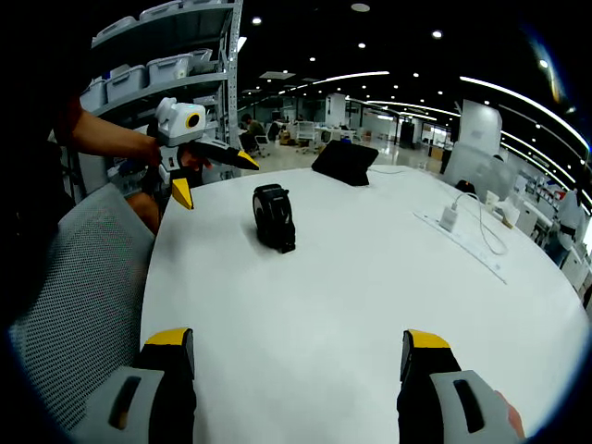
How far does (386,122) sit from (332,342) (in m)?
5.918

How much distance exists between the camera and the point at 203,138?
29.1 cm

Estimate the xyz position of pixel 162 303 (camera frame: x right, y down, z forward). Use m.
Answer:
(-0.178, 0.089, 0.200)

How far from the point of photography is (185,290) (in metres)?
0.224

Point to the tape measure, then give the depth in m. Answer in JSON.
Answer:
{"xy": [275, 216], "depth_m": 0.285}

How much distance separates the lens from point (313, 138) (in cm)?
441.6

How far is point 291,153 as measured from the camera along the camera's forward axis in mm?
4188

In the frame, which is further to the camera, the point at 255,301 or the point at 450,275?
the point at 450,275

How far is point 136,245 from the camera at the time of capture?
0.919 feet

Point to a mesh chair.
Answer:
[79,277]

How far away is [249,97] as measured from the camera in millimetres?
4711

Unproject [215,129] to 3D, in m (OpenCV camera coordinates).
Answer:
(-0.518, -0.658, 1.010)

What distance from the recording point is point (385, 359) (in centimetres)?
15.7

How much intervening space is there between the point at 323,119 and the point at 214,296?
6.013 meters

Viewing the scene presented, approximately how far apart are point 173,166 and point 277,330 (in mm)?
269

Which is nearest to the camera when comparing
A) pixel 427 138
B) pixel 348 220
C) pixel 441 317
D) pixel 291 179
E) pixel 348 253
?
pixel 441 317

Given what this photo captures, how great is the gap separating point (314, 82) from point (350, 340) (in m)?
6.315

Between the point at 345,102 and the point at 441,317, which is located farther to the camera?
the point at 345,102

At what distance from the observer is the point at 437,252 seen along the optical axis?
29.9 centimetres
